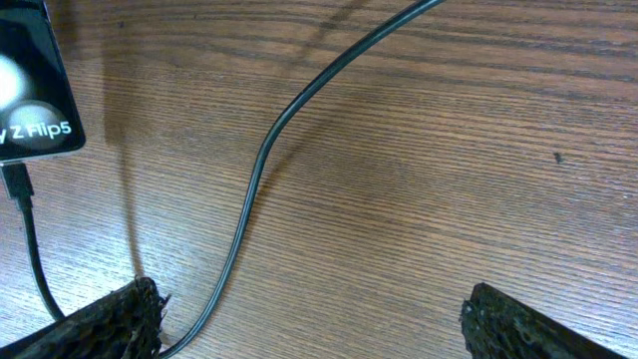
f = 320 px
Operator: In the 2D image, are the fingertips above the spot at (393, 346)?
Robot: Yes.
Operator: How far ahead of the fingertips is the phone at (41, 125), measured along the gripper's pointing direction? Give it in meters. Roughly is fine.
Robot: The gripper's remaining advance to be level with the phone at (41, 125) is 0.09 metres.
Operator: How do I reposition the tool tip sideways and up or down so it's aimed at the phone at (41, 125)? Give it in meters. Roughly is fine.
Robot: To point right at the phone at (41, 125), I need to shift 0.14 metres left and 0.03 metres up.
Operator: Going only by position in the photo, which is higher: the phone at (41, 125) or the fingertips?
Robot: The phone at (41, 125) is higher in the photo.
